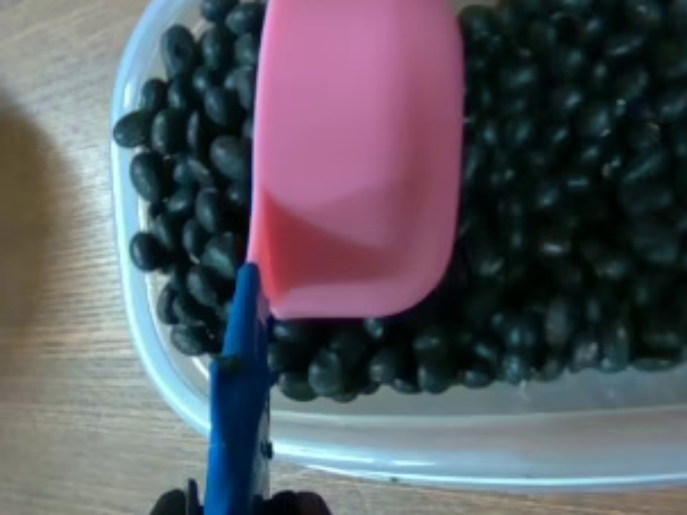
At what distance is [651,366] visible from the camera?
15.5 centimetres

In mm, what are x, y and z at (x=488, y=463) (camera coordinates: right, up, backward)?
(26, -38, -139)

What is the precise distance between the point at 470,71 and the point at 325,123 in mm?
54

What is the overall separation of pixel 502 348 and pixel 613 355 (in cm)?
2.2

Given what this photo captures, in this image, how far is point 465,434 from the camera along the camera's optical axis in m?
0.144

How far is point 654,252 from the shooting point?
0.159m

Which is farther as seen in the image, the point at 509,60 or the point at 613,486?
the point at 509,60

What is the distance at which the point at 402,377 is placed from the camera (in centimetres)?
16.1

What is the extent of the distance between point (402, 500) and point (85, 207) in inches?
6.34

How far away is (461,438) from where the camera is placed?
0.144m

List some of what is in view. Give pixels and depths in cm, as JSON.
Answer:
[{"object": "black beans", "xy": [663, 148], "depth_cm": 16.5}, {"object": "pink scoop", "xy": [357, 139], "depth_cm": 12.8}]

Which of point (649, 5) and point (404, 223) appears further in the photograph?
point (649, 5)

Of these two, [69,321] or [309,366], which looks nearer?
[309,366]

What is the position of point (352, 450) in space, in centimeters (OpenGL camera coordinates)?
(0.1, -3.9, -15.1)

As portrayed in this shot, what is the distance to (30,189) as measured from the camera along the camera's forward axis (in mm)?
294

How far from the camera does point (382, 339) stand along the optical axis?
6.45 inches

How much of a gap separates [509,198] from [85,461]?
0.200 m

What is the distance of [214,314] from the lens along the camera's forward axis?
164 millimetres
